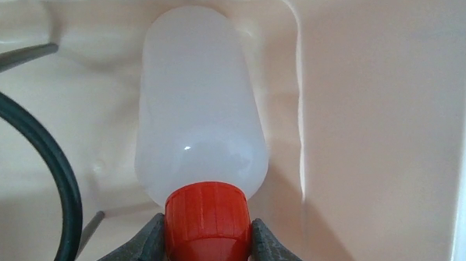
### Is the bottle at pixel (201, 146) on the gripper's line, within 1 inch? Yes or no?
no

